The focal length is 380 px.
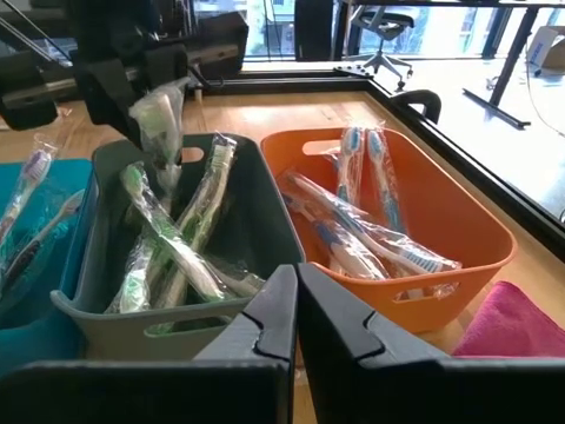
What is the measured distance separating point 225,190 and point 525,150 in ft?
9.509

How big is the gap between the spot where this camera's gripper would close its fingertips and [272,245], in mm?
184

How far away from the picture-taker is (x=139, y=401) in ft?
0.107

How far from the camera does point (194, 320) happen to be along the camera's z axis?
0.679ft

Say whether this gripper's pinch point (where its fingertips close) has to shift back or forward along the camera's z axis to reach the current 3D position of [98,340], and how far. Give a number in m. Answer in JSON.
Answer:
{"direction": "forward", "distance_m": 0.089}

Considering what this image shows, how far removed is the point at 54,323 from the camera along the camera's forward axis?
0.210 metres

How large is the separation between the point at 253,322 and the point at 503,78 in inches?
145.39

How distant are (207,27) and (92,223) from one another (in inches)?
6.72

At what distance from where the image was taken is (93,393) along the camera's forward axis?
32 millimetres

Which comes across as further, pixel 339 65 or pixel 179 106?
pixel 339 65

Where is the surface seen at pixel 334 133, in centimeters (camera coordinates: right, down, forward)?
(5.2, -7.8, 38.1)

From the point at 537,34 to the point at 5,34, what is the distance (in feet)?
14.947

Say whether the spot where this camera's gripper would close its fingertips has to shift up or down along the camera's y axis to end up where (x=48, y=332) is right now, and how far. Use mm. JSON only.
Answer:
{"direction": "down", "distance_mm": 51}

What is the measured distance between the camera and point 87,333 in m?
0.195

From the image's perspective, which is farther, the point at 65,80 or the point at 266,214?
the point at 266,214

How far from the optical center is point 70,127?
1.705 ft

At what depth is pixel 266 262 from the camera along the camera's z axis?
1.015 feet

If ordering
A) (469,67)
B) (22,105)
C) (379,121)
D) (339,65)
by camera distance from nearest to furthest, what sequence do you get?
(22,105) → (379,121) → (339,65) → (469,67)

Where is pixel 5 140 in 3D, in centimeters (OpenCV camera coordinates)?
(-36.7, -9.4, 47.7)

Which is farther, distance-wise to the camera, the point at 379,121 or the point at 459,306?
the point at 379,121

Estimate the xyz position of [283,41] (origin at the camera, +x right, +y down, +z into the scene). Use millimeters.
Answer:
(0, -1528, 3387)

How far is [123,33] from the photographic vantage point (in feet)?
0.805

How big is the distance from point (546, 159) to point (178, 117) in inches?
115.03

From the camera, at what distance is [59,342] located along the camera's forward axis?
0.221 m

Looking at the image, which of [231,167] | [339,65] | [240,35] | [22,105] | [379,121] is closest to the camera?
[22,105]

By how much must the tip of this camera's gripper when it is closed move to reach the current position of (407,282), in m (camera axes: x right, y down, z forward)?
(0.065, 0.021, 0.105)

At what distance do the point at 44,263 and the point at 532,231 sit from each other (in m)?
0.458
